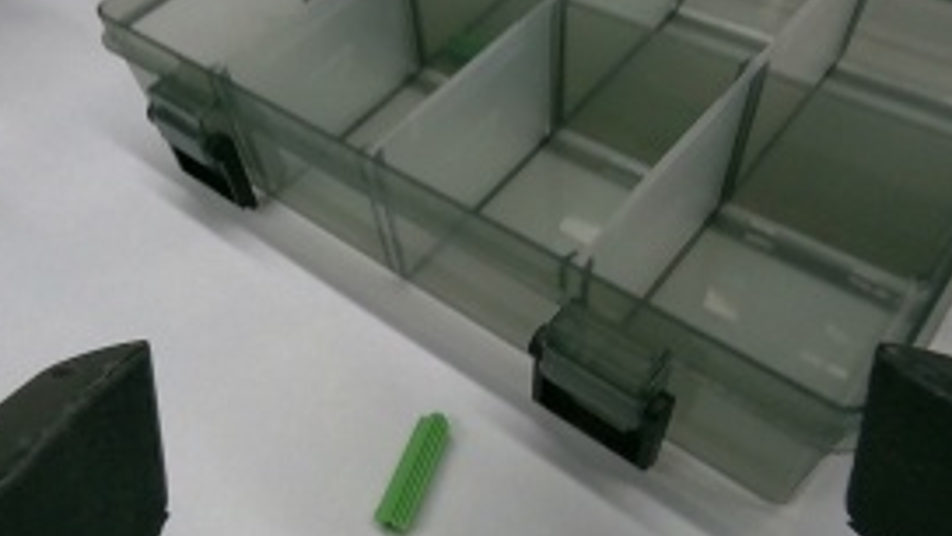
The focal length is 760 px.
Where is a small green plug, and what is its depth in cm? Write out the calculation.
Pixel: (411, 474)
Edge pixels: (389, 532), (441, 413)
Span in the image = √((441 - 389)² + (532 - 413)²) = 130 px
Actual span ≈ 2.6 cm
Depth = focal length · actual span / span in the image = 760 · 2.6 / 130 = 15.2 cm
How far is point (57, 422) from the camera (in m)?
0.07
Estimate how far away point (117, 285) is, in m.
0.19
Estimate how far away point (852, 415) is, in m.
0.11
